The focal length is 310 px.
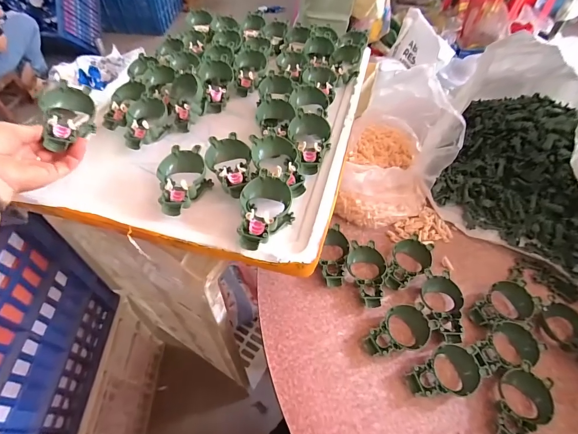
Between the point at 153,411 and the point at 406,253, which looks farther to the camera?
the point at 153,411

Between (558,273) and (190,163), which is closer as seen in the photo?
(190,163)

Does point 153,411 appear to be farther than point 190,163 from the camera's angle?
Yes

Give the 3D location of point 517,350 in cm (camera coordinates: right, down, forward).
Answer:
(32.2, 18.7, 43.8)

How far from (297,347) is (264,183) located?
8.88 inches

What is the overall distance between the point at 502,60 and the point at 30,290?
89.9 cm

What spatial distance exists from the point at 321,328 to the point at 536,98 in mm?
746

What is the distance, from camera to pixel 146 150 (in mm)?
483

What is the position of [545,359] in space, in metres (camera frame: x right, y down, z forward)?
(0.364, 0.202, 0.441)

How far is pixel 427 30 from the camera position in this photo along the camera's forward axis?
203.1cm

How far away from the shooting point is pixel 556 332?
48.8cm

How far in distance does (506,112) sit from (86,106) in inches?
30.85

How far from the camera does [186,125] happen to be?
49.0cm

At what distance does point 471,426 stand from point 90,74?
8.298 ft

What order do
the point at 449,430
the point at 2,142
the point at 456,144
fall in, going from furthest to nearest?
the point at 456,144, the point at 449,430, the point at 2,142

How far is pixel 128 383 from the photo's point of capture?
2.866 feet

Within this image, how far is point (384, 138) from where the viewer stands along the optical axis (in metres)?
0.645

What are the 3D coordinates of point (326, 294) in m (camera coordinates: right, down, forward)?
(0.057, 0.118, 0.472)

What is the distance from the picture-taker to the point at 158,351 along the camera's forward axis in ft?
3.567

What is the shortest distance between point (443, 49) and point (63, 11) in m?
2.547

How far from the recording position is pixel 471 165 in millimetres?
631

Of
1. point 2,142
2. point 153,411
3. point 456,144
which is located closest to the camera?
point 2,142

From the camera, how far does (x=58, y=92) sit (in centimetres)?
41.0
